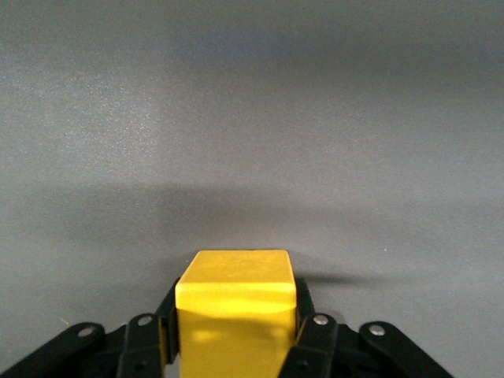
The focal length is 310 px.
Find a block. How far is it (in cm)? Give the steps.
Position in the image: (235, 294)
Edge pixels: (177, 313), (297, 313)
Size in the image = 297 - 177 = 120 px
Real size: about 4.9 cm
Distance from the camera = focal length * real size / size in the image = 310 * 4.9 / 120 = 12.7 cm
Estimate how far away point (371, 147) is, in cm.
16.2
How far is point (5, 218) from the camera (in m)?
0.169
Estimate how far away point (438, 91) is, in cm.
15.9
